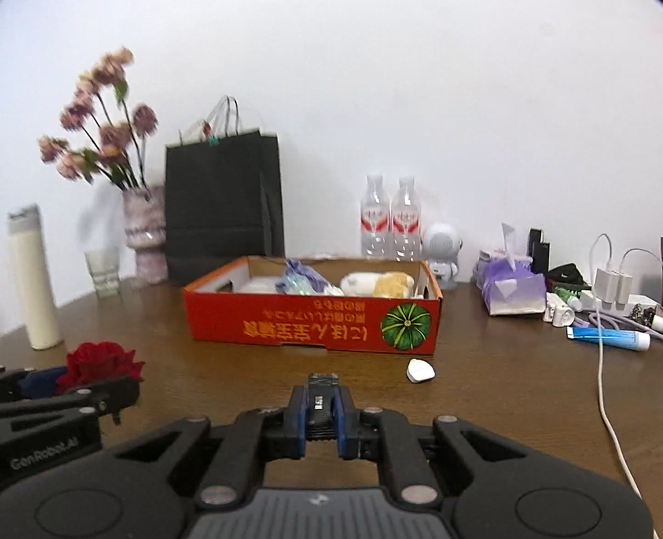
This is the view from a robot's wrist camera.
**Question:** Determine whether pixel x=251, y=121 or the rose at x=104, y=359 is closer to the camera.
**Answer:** rose at x=104, y=359

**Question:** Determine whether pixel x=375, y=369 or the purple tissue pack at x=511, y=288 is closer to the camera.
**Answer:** pixel x=375, y=369

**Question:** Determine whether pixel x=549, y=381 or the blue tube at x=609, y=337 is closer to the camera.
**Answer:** pixel x=549, y=381

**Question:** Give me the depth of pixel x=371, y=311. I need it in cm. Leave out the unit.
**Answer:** 38.1

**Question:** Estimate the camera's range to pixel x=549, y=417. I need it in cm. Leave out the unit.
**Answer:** 25.1

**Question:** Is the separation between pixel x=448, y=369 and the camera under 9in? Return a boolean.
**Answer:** False

